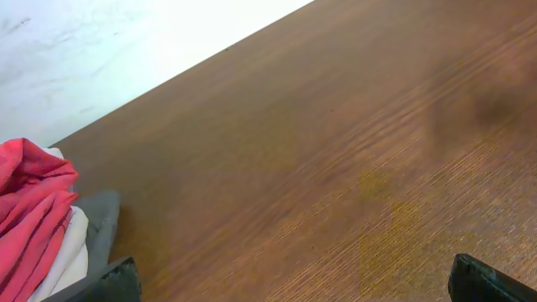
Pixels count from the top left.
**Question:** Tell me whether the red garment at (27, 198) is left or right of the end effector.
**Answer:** Left, no doubt.

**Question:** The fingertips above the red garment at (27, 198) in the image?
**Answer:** No.

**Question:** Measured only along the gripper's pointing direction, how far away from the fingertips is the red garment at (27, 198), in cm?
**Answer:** Still 12.5 cm.

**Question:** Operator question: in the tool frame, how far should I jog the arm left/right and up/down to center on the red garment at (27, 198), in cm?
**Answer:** It's 19.8 cm left and 5.6 cm down.

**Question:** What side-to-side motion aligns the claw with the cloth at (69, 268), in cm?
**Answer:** Estimate: 18.2 cm left.

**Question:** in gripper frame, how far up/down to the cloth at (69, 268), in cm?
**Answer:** Move the gripper 11.8 cm down.

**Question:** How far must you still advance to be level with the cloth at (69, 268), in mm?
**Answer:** Approximately 118 mm.

